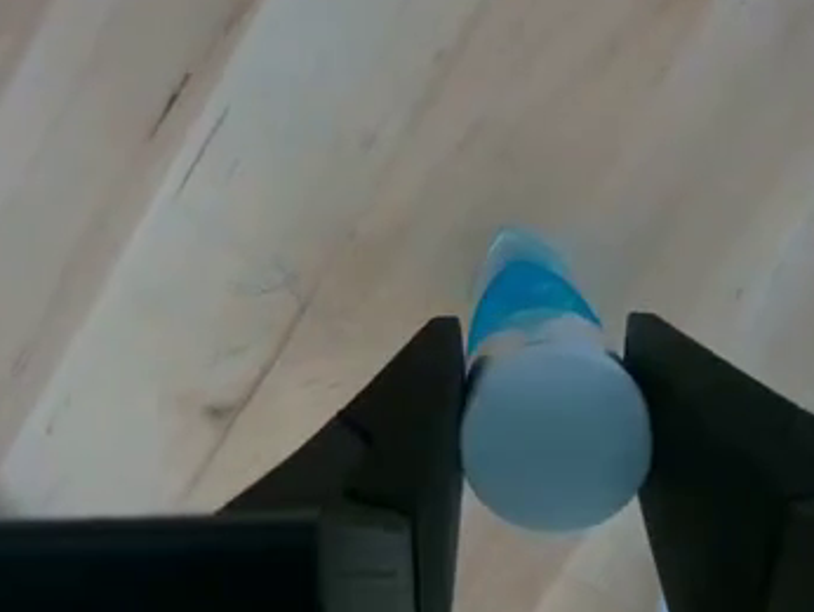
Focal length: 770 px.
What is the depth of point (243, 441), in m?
0.192
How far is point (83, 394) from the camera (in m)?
0.193
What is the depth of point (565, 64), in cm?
18.3
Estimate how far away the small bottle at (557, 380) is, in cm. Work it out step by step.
Real size ≈ 1.9 cm
Opposite edges: (469, 380), (631, 380)
Size in the image = 631 − 469 = 162 px
Depth = focal length × real size / size in the image = 770 × 1.9 / 162 = 9.0 cm
